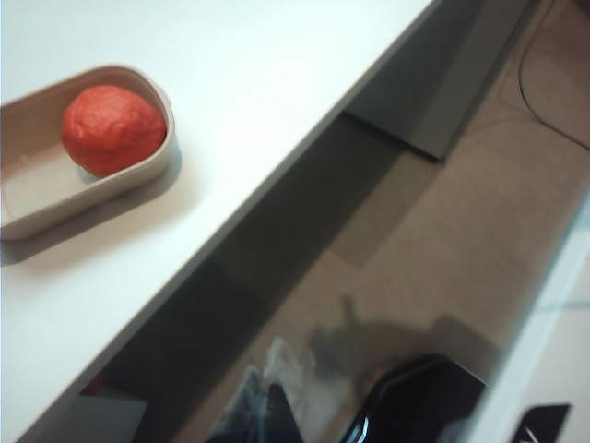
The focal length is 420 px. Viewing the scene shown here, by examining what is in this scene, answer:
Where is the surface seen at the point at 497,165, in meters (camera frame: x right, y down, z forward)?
(0.591, -0.173, 1.278)

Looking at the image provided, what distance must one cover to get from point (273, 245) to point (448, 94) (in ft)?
1.912

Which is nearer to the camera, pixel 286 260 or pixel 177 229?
pixel 177 229

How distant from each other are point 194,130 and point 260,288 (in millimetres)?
748

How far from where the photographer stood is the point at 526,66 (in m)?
1.451

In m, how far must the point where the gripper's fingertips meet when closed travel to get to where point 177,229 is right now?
0.278

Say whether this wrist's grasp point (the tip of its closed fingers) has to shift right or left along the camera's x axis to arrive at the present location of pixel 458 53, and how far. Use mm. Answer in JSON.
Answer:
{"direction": "right", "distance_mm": 341}

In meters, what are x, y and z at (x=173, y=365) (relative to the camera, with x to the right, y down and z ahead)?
(-0.312, 0.346, 1.015)

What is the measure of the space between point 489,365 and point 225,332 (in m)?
0.660

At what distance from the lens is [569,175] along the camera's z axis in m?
1.277

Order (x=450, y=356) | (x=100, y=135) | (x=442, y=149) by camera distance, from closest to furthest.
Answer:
(x=100, y=135)
(x=450, y=356)
(x=442, y=149)

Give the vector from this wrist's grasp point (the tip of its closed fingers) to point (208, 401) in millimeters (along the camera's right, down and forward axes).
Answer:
(-211, 380, 891)

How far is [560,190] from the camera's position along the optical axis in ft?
4.116

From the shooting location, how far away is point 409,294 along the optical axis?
3.628 feet

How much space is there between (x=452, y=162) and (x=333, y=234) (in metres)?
0.441

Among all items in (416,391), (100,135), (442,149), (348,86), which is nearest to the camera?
(100,135)

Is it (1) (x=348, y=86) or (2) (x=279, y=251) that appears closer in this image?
(1) (x=348, y=86)

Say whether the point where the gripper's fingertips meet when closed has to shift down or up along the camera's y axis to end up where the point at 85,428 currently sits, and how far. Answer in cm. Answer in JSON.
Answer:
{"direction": "down", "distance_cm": 29.3}

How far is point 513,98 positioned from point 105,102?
1.400 metres

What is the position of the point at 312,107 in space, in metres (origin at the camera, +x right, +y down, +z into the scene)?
(0.010, -0.113, 0.412)

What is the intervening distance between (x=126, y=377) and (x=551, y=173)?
1.311m

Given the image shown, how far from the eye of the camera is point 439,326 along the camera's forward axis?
1076mm

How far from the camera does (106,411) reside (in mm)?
736

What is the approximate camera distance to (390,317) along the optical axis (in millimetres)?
1079

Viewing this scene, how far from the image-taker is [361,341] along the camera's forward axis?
105.3cm

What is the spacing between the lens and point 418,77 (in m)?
1.013
